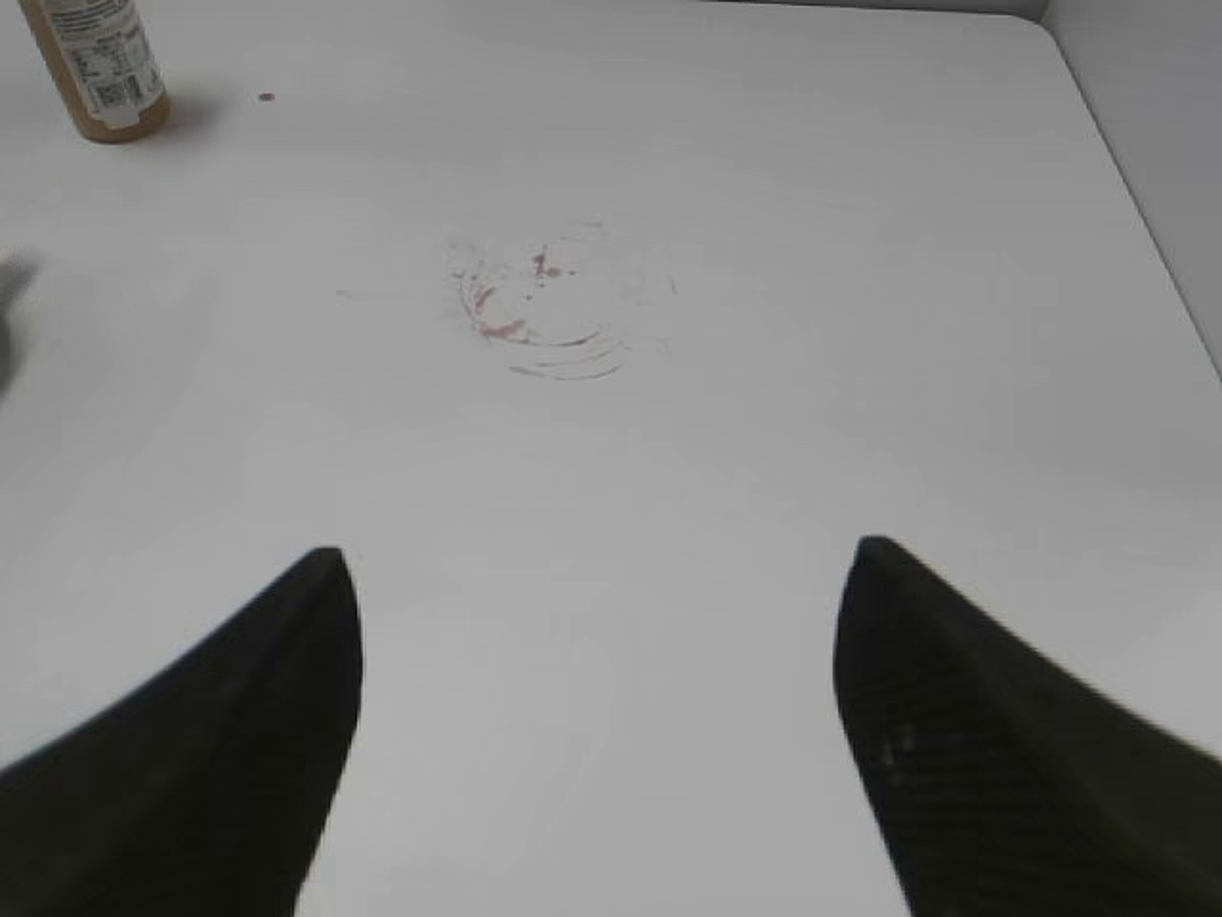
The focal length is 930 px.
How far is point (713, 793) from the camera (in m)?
0.305
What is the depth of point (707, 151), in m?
0.522
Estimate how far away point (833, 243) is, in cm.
47.5
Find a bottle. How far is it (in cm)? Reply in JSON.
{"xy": [90, 39], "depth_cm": 46.7}
